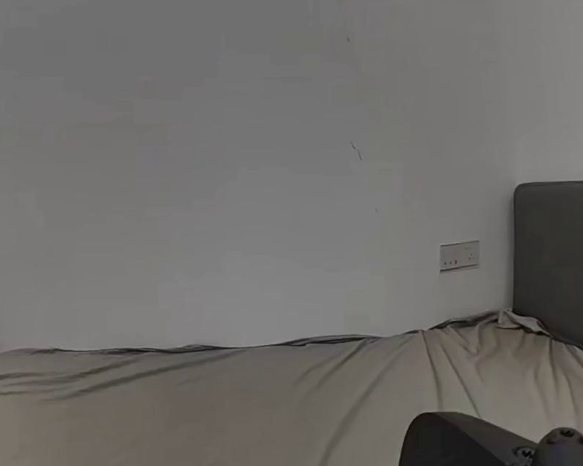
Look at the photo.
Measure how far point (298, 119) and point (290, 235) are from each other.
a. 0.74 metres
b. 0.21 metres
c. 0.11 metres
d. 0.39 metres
d.
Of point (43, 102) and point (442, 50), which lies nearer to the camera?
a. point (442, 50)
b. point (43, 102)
b.
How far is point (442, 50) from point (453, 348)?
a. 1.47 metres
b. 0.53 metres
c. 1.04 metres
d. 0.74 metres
c.
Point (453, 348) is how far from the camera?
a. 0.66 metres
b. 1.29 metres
b.
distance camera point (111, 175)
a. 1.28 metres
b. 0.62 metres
a.
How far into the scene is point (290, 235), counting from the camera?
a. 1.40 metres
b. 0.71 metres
a.
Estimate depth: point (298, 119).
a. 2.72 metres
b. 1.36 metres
b.
